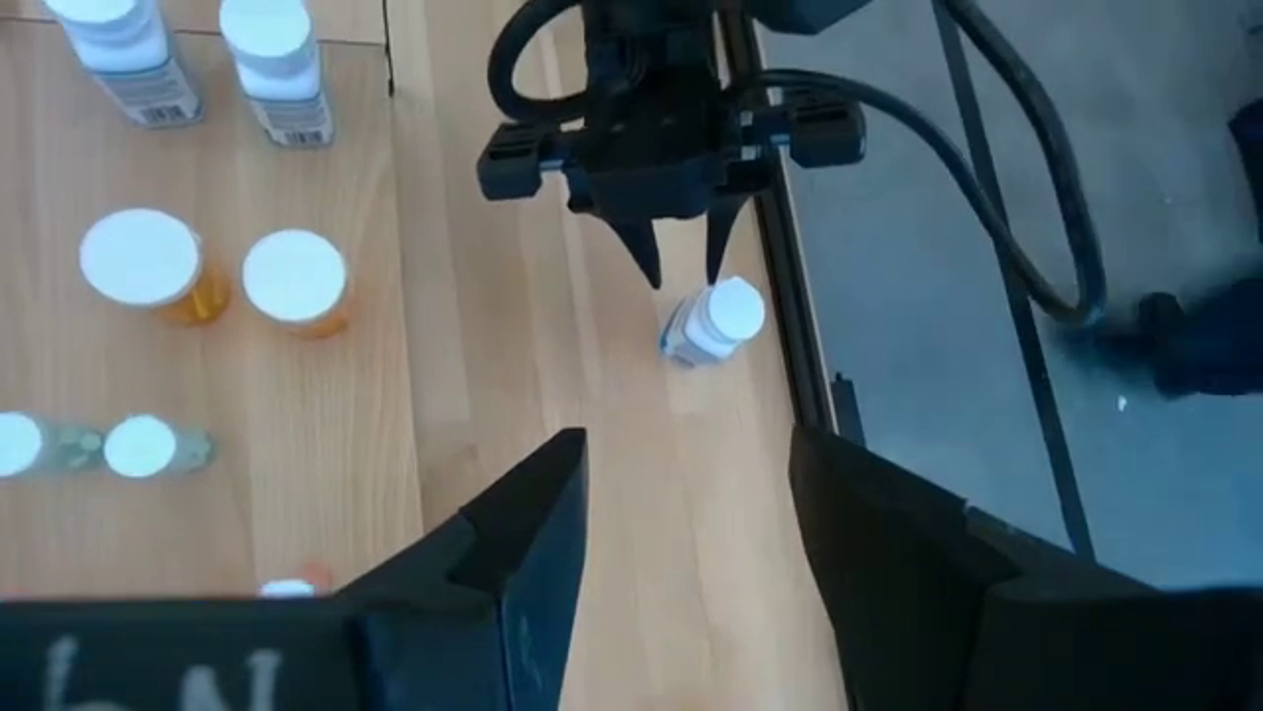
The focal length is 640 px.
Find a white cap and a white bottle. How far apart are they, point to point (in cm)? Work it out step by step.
White cap: pixel (139, 249), depth ≈ 28.5 cm
White bottle: pixel (251, 36), depth ≈ 29.8 cm
Offset in the image plane ≈ 11.1 cm
Depth offset = 29.8 − 28.5 = 1.3 cm
Total distance = √(offset in the image plane² + depth offset²) = √(11.1² + 1.3²) = 11.2 cm
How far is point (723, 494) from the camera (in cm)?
46.6
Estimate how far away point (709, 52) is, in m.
0.269
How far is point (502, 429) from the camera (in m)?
0.429
